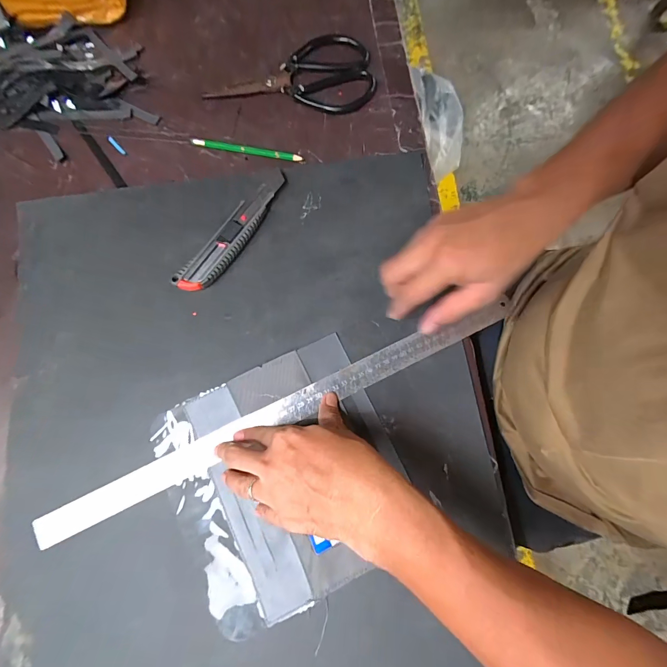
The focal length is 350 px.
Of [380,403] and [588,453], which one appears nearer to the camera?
[588,453]

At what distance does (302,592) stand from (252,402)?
0.592 ft

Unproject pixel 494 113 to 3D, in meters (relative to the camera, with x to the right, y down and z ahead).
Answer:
(0.634, -0.867, 1.380)

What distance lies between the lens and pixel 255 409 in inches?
14.30

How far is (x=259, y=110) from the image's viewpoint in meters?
0.44

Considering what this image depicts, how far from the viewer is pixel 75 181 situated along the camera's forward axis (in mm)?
425

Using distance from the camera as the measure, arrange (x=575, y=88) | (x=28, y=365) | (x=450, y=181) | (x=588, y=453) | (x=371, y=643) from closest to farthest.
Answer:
(x=588, y=453), (x=371, y=643), (x=28, y=365), (x=450, y=181), (x=575, y=88)

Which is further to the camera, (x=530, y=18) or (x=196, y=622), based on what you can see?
(x=530, y=18)

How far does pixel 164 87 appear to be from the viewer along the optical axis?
459mm

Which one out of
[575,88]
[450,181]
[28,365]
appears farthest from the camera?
[575,88]

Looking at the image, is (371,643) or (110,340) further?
(110,340)

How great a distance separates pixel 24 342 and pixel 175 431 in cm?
20.4

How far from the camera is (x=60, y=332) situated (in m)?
0.39

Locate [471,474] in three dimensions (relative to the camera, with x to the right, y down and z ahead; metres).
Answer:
(0.140, 0.142, 0.355)

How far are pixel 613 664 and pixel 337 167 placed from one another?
47.4 cm

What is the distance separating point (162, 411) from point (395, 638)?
0.31 metres

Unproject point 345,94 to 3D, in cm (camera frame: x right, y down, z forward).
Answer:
(1.5, -30.5, 44.8)

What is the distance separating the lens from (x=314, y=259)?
0.40 metres

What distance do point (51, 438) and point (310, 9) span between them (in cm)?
61.2

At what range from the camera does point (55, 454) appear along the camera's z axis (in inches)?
13.99

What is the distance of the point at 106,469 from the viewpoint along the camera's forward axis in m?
0.35

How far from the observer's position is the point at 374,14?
0.47 meters

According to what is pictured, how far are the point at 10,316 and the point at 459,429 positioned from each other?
0.50 meters
